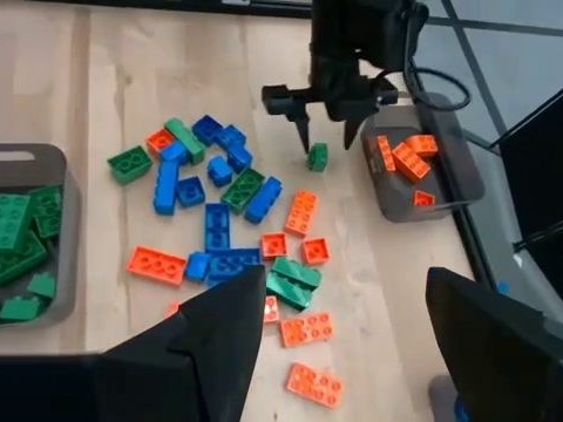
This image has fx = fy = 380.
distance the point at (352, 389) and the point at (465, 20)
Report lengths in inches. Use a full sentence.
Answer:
The vector from the point at (352, 389) to the point at (465, 20) has a length of 93.7 inches.
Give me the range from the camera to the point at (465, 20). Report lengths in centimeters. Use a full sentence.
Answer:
The camera is separated from the point at (465, 20) by 214.7 centimeters.
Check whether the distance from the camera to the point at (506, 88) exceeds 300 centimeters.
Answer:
no
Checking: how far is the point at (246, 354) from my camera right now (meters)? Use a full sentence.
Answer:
In camera coordinates, the point at (246, 354) has a depth of 0.084 meters.
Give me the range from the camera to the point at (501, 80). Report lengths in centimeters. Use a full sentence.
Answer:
From the lens, the point at (501, 80) is about 199.1 centimeters away.
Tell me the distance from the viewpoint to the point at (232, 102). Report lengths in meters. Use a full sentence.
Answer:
Relative to the camera, the point at (232, 102) sits at a depth of 0.614 meters.
